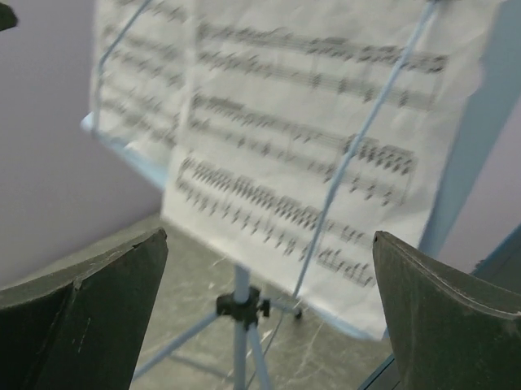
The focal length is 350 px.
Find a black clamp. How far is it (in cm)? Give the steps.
Location: (242, 312)
Edges: (221, 315), (269, 302)
Span in the image = sqrt((269 - 221)**2 + (315 - 302)**2) = 50 px
True span ~ 6.4 cm
Distance = focal length * true span / span in the image = 350 * 6.4 / 50 = 44.8 cm
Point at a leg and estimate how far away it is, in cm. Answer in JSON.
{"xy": [207, 321], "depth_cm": 46.6}
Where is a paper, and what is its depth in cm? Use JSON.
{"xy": [283, 67], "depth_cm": 22.2}
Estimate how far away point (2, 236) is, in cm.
73.9
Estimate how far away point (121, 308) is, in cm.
10.9
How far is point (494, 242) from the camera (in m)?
0.65
